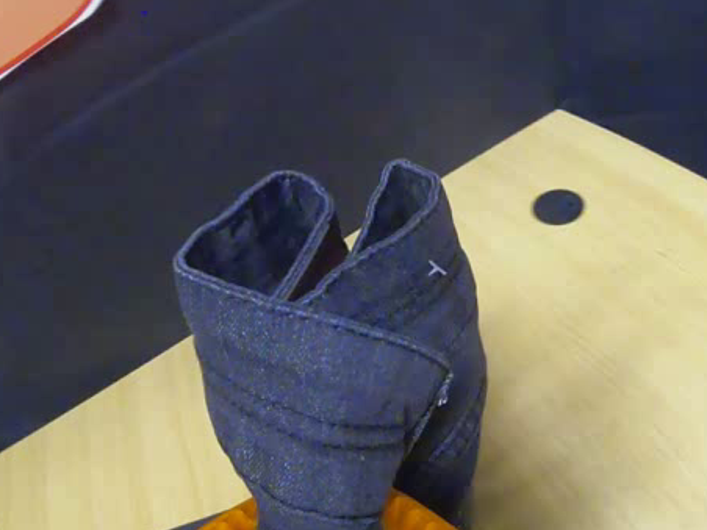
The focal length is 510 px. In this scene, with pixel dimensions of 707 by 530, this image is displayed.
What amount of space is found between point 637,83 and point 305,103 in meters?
0.467

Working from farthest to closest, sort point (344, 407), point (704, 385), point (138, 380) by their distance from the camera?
1. point (138, 380)
2. point (704, 385)
3. point (344, 407)

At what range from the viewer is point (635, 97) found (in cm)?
58.0

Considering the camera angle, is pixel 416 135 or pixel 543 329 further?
pixel 416 135

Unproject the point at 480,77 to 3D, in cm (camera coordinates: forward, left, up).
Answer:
(49.0, -13.9, 22.7)

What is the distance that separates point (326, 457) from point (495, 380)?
0.299m

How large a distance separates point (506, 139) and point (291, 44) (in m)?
0.305

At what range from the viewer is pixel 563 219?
1.544 feet

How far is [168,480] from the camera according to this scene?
1.363 ft

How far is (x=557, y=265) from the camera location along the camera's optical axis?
1.425 feet

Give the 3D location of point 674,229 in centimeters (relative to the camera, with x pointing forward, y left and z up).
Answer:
(40.8, -30.9, 4.2)

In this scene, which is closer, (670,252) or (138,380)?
(670,252)

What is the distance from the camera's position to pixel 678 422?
0.283m

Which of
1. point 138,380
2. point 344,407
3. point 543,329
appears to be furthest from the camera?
point 138,380

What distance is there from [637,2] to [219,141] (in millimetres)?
539

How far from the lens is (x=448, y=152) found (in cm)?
54.1

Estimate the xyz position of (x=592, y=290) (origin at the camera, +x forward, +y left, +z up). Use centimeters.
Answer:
(40.0, -20.8, -2.2)

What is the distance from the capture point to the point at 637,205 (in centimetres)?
44.6

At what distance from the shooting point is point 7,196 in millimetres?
362

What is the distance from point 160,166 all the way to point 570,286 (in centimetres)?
37.9

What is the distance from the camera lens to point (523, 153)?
56.8 cm

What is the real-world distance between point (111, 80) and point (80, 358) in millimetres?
374

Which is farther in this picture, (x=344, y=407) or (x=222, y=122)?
(x=222, y=122)
